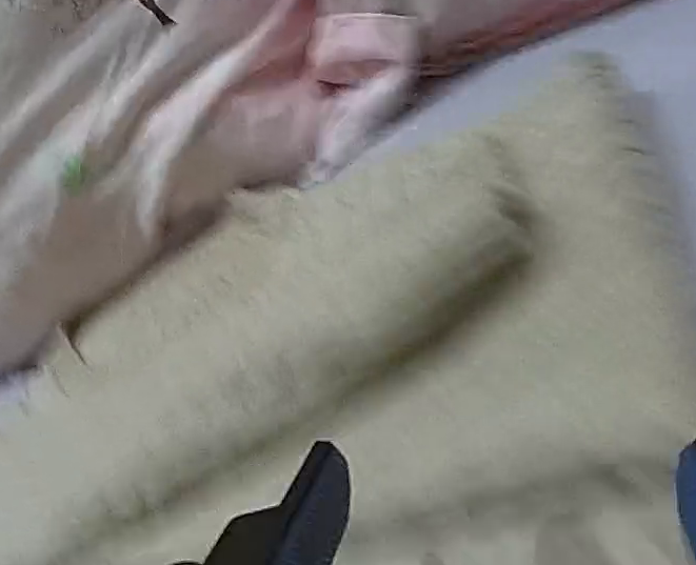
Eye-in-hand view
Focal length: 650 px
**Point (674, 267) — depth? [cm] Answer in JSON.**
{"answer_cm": 16.5}

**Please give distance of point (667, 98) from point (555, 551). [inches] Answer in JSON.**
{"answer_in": 6.2}

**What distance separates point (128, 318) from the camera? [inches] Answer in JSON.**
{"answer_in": 13.6}

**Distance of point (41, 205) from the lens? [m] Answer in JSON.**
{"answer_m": 0.333}

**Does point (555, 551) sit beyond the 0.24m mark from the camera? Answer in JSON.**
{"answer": false}

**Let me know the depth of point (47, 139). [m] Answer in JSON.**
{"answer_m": 0.316}

